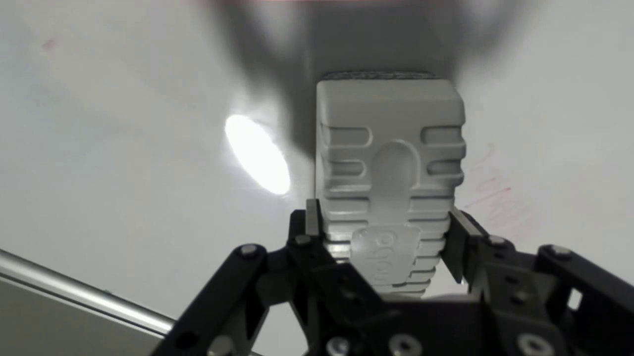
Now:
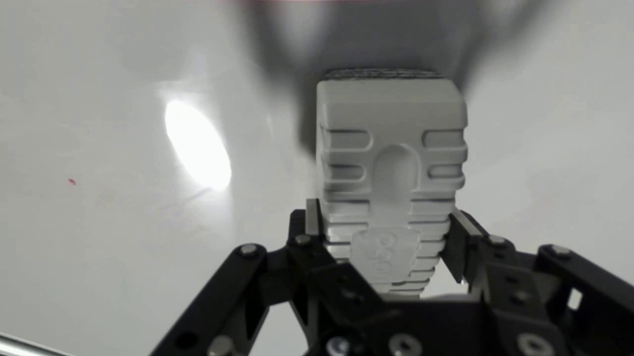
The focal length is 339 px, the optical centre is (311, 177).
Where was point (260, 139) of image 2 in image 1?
hidden
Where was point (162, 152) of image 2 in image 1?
hidden
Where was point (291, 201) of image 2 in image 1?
hidden
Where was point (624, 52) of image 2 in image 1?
out of view
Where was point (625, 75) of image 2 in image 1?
out of view
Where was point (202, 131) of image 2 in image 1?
hidden
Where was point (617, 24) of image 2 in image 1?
out of view
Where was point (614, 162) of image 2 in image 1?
out of view
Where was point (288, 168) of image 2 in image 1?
hidden
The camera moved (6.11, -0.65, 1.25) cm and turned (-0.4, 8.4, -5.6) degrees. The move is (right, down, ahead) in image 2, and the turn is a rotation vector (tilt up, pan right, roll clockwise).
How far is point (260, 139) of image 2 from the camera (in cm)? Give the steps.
In image 1: hidden, so can't triangulate
Depth by eye ≈ 17.3 cm
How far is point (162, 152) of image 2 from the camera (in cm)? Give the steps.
In image 1: hidden, so can't triangulate
Depth by eye ≈ 16.9 cm
